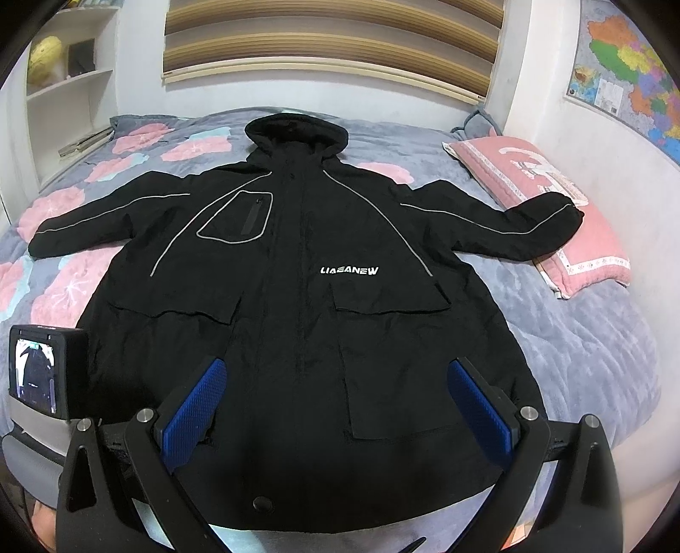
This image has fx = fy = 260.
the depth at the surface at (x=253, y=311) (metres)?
Roughly 0.275 metres.
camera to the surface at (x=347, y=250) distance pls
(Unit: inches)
The surface at (x=347, y=250) sits about 14.5 inches away.
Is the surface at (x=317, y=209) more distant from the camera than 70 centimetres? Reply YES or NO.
NO
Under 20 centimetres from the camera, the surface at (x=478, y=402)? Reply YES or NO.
YES
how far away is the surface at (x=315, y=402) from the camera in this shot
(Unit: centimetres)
It's roughly 20.3 centimetres from the lens.
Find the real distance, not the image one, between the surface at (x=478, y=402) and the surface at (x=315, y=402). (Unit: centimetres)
Looks like 15.5 centimetres.
